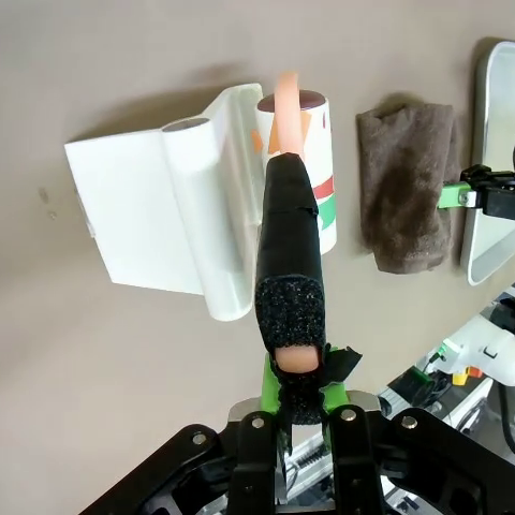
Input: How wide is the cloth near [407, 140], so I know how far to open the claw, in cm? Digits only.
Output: 7.8
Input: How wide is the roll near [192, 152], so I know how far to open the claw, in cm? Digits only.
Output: 2.3
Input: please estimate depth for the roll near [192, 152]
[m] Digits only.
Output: 0.159
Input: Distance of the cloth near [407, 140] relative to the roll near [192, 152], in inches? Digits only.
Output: 9.7
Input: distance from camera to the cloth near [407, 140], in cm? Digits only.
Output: 34.6
